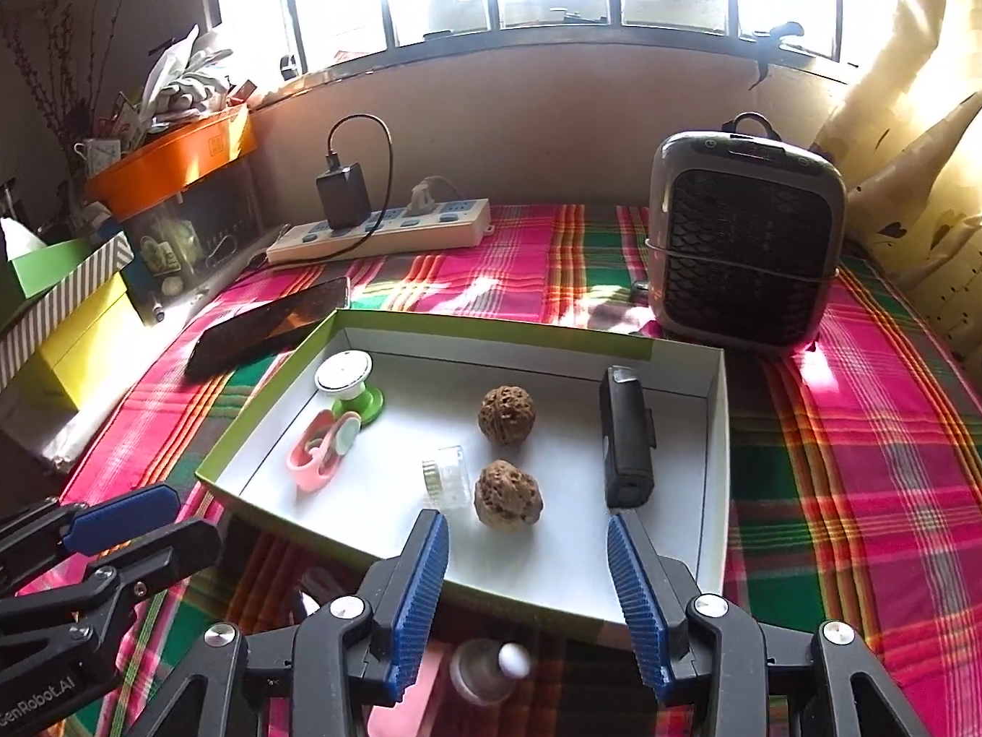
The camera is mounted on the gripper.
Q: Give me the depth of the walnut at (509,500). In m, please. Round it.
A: 0.17
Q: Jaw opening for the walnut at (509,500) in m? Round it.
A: 0.03
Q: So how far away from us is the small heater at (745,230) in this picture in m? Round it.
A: 0.21
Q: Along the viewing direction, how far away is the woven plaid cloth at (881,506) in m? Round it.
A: 0.17
